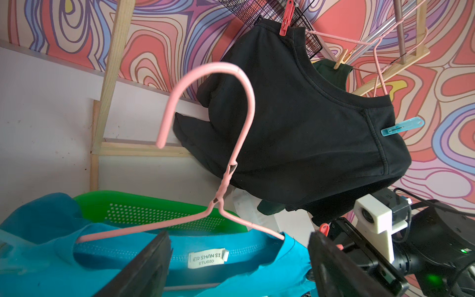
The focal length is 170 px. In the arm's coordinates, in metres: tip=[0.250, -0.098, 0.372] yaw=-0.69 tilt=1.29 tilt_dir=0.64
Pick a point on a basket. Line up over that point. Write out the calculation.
Basket: pixel (117, 208)
Where the gripper would land: (115, 284)
Offset right in the image: about -0.051 m
Offset up in the image: about 0.096 m
Image right, in the arm's axes = (cos(yaw), sin(yaw)) = (cos(-0.69), sin(-0.69)) = (0.771, -0.637)
Image up, in the arm's axes = (-sin(yaw), cos(yaw)) = (0.637, 0.771)
Move = offset right * image right + offset up * image up = -0.051 * (0.771, -0.637) + 0.096 * (0.637, 0.771) = (0.022, 0.107) m
New position = tip + move = (0.250, -0.098) + (0.022, 0.107) = (0.272, 0.009) m
Distance to move = sqrt(0.022^2 + 0.107^2) = 0.109 m
Lined up before the move (within 0.02 m)? 0.109 >= 0.02, so no
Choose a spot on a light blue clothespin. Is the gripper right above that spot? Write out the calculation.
Light blue clothespin: pixel (403, 125)
Where the gripper would land: (115, 284)
Offset right in the image: about 0.283 m
Offset up in the image: about 0.192 m
Image right, in the arm's axes = (cos(yaw), sin(yaw)) = (cos(-0.69), sin(-0.69)) = (0.771, -0.637)
Image up, in the arm's axes = (-sin(yaw), cos(yaw)) = (0.637, 0.771)
Move = offset right * image right + offset up * image up = 0.283 * (0.771, -0.637) + 0.192 * (0.637, 0.771) = (0.340, -0.032) m
New position = tip + move = (0.250, -0.098) + (0.340, -0.032) = (0.590, -0.130) m
Distance to move = sqrt(0.340^2 + (-0.032)^2) = 0.342 m
Lined up (within 0.02 m)? 0.342 >= 0.02, so no
